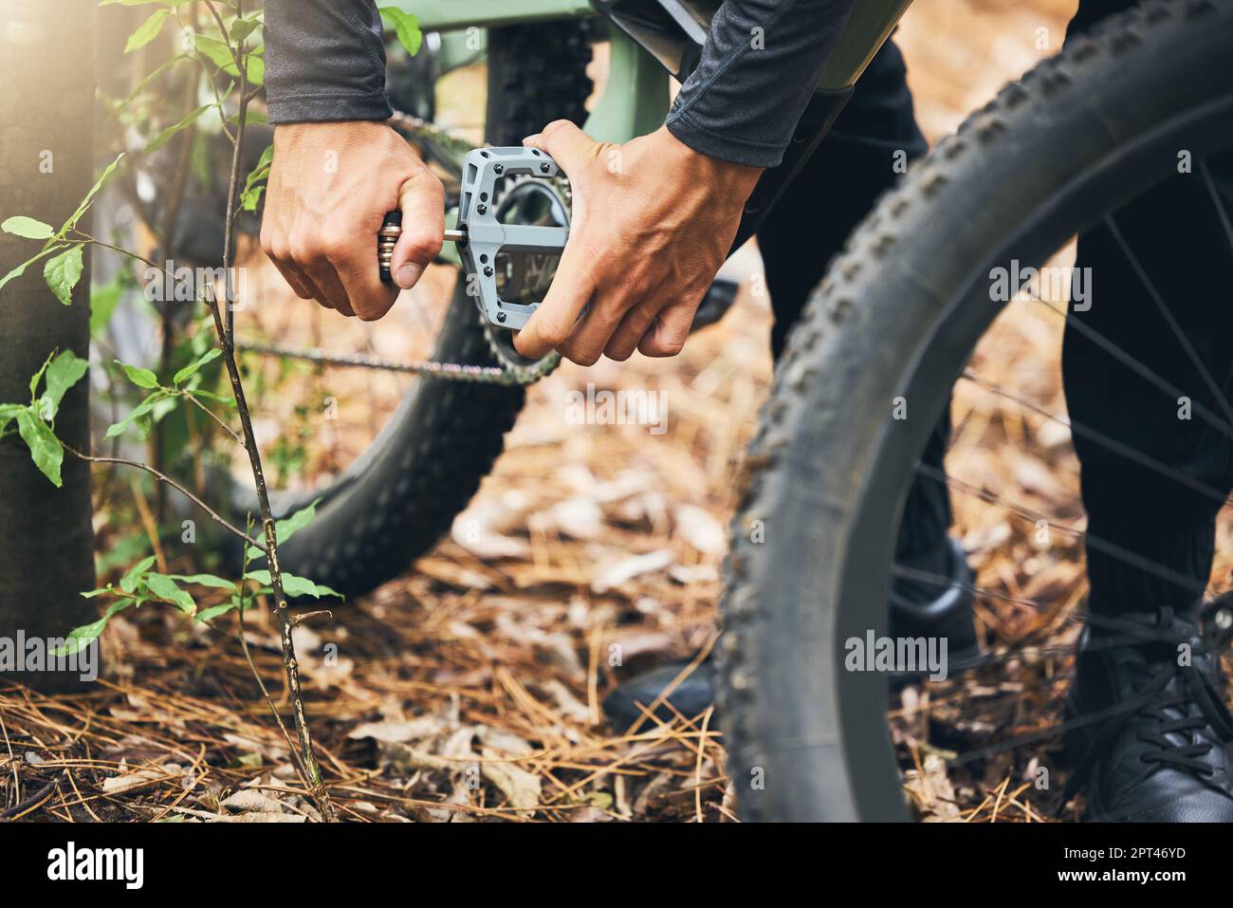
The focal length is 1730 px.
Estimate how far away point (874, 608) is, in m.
0.87
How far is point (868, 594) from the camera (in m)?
0.86
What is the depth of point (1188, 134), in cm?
85.8
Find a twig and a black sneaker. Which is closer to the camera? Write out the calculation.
Twig: pixel (255, 465), depth ≈ 104.0 cm
Black sneaker: pixel (908, 620), depth ≈ 129.8 cm
Comparison: 104.0 < 129.8
Answer: twig
